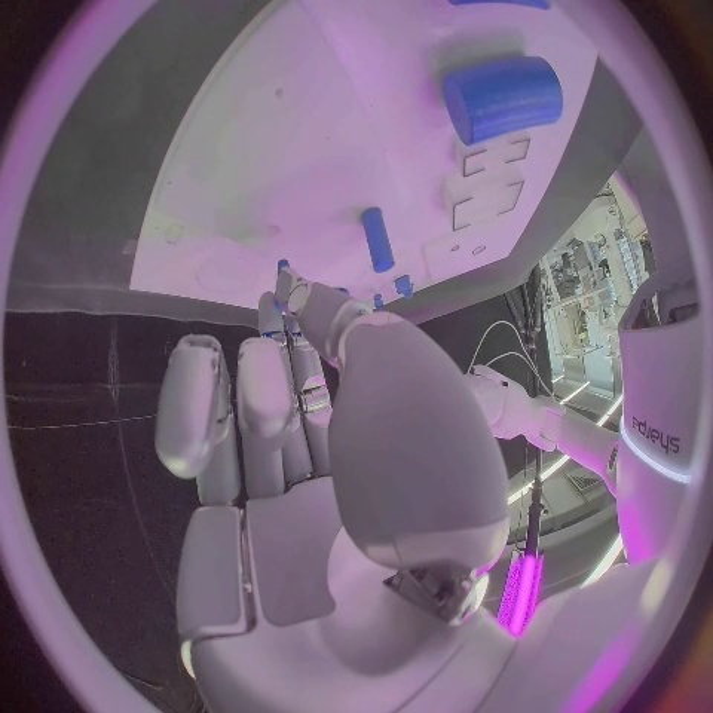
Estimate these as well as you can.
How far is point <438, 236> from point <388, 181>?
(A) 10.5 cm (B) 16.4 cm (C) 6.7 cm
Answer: (A) 10.5 cm
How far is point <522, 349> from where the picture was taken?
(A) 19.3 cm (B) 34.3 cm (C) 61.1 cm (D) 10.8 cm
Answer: (C) 61.1 cm
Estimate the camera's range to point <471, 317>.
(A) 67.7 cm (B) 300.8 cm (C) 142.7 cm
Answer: (A) 67.7 cm
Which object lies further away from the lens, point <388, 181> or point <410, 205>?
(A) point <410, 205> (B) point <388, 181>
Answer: (A) point <410, 205>
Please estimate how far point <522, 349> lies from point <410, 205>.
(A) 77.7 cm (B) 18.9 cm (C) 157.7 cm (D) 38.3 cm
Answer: (A) 77.7 cm
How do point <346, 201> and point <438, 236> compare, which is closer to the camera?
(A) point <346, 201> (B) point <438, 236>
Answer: (A) point <346, 201>
